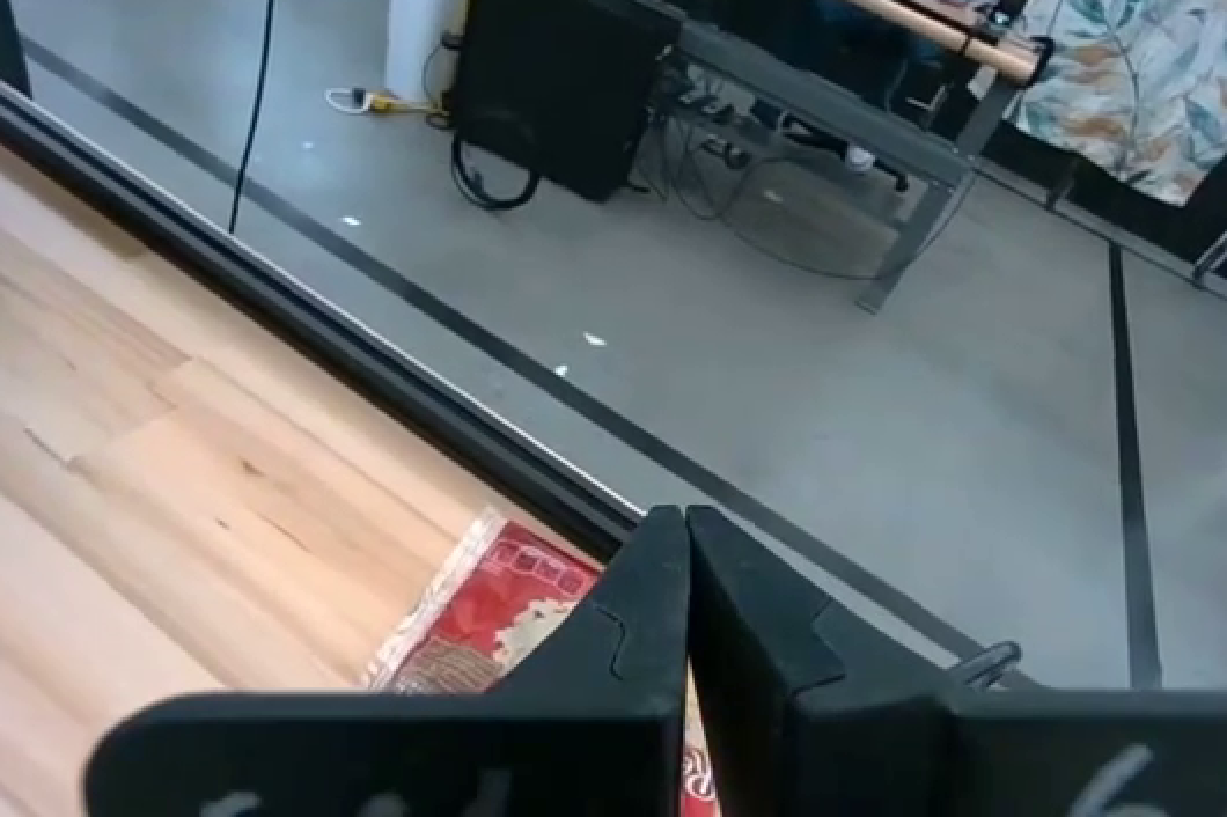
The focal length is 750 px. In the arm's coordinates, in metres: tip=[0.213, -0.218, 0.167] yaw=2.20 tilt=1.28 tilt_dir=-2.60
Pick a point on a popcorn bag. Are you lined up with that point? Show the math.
Popcorn bag: at (510, 586)
Going straight down, the gripper lands: below the picture
Offset right in the picture ≈ -0.006 m
Offset up in the picture ≈ 0.117 m
Picture right, in the arm's axes = (cos(yaw), sin(yaw)) = (cos(2.20), sin(2.20)) = (-0.589, 0.808)
Picture up, in the arm's axes = (-sin(yaw), cos(yaw)) = (-0.808, -0.589)
Move = offset right × picture right + offset up × picture up = -0.006 × (-0.589, 0.808) + 0.117 × (-0.808, -0.589) = (-0.091, -0.074) m
Goal = tip + move = (0.213, -0.218) + (-0.091, -0.074) = (0.122, -0.292) m
Distance to move = √((-0.091)² + (-0.074)²) = 0.117 m
Lined up (within 0.02 m)? 0.117 ≥ 0.02, so no
